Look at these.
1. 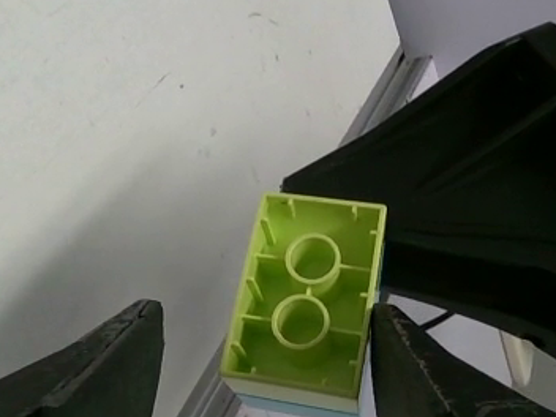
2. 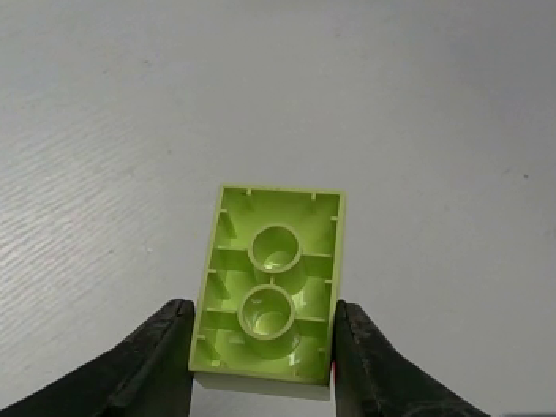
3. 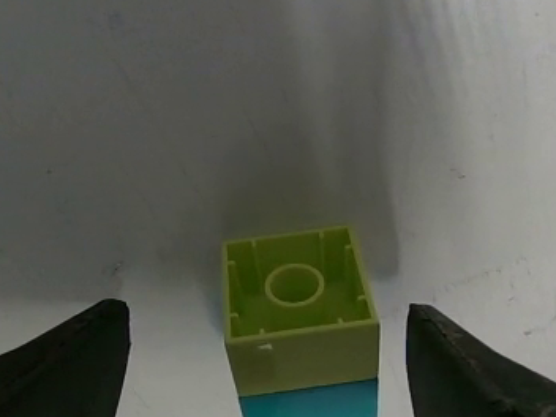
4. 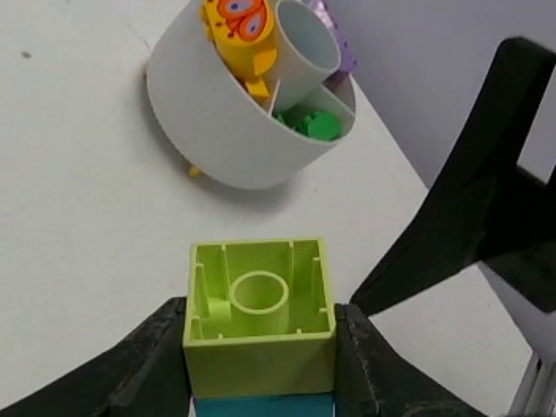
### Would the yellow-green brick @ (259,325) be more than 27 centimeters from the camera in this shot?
No.

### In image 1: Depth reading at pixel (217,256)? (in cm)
About 40.5 centimeters.

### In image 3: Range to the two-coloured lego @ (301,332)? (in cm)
About 12.6 centimeters.

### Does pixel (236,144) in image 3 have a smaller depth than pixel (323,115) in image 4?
Yes.

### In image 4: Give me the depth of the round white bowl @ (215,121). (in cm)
About 42.2 centimeters.

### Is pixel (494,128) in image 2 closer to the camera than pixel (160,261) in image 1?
No.

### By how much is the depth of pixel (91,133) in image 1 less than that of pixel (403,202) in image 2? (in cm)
6.7 centimeters.

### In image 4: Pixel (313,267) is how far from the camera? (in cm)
About 14.5 centimeters.

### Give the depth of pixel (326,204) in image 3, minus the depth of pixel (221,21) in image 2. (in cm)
-23.7 centimeters.

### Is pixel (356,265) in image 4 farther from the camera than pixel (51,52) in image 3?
Yes.

